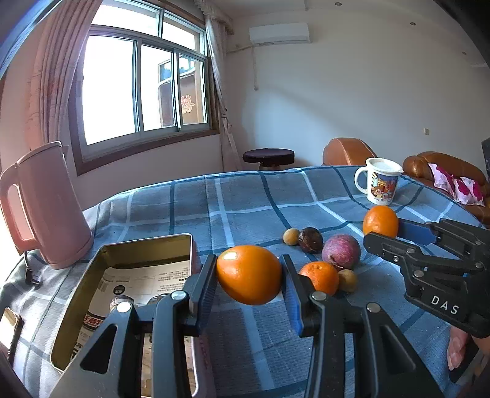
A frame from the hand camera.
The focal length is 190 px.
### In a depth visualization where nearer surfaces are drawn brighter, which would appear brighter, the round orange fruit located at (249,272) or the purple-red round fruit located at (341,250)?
The round orange fruit.

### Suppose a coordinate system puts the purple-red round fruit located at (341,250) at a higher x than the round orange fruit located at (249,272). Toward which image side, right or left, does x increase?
Right.

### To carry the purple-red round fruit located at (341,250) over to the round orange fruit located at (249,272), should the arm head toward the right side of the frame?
No.

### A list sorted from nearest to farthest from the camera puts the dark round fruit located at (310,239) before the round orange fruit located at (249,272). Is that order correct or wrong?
Wrong.

